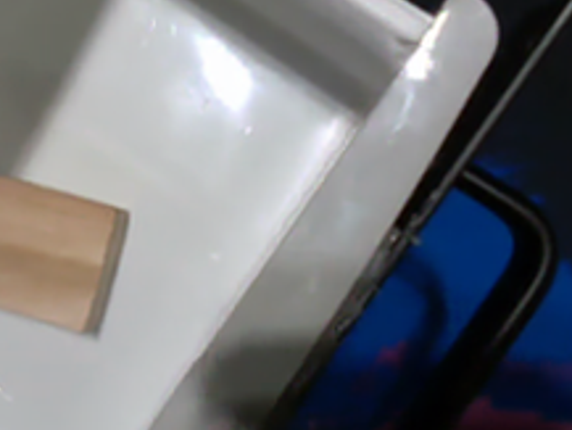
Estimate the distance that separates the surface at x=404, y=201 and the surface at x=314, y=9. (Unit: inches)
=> 1.7
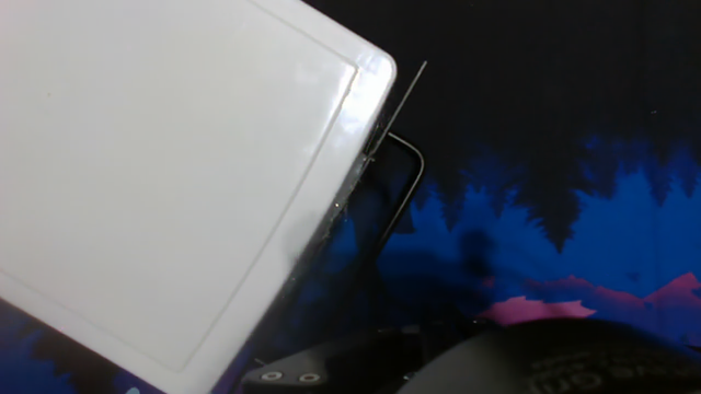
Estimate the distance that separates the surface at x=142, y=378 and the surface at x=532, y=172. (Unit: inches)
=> 12.6
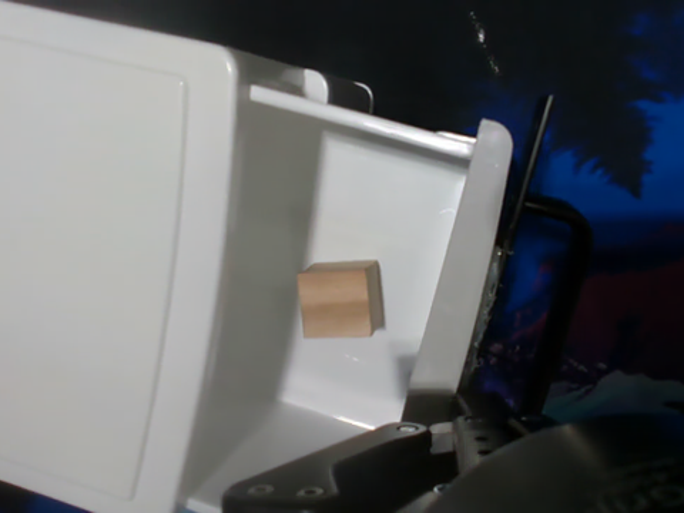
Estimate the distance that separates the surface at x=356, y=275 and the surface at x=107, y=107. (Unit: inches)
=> 4.7
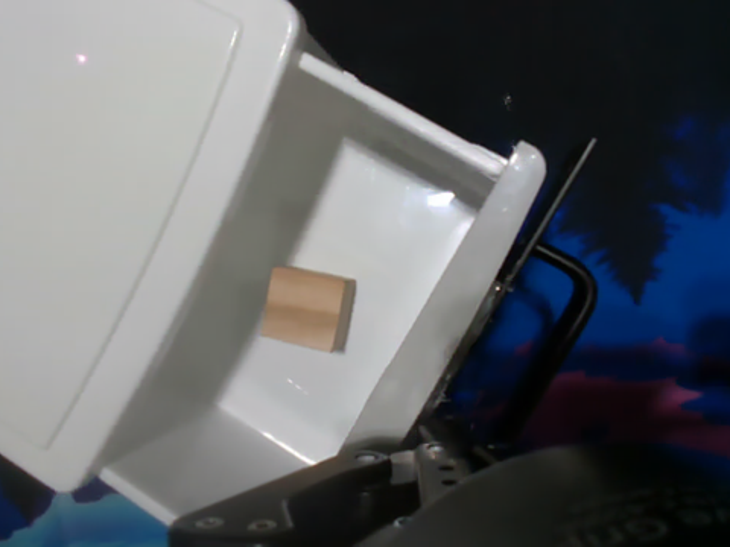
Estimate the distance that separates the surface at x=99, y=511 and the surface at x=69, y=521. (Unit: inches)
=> 0.9
